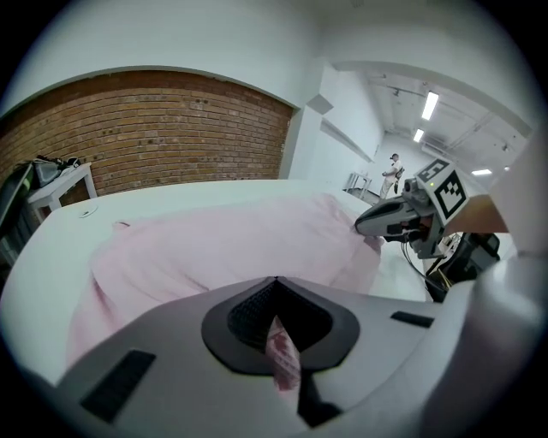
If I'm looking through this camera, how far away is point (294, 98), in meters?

The camera is 1.199 meters from point (294, 98).

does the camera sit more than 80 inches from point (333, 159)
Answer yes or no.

yes

